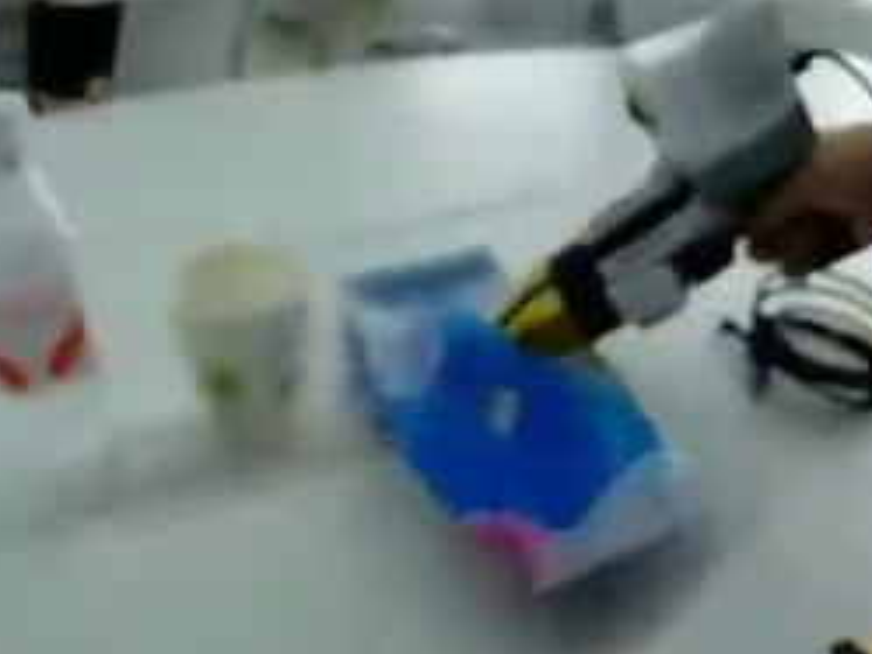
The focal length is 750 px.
Prompt: In terms of distance to the camera, which is greater: the pale paper cup or the blue tissue pack?
a. the pale paper cup
b. the blue tissue pack
Response: a

Prompt: How far does the pale paper cup extend at its longest?
a. 144 mm
b. 349 mm
c. 93 mm
d. 224 mm
Response: c

Prompt: What's the grasp width for the pale paper cup?
a. 53 mm
b. 33 mm
c. 20 mm
d. 12 mm
Response: a

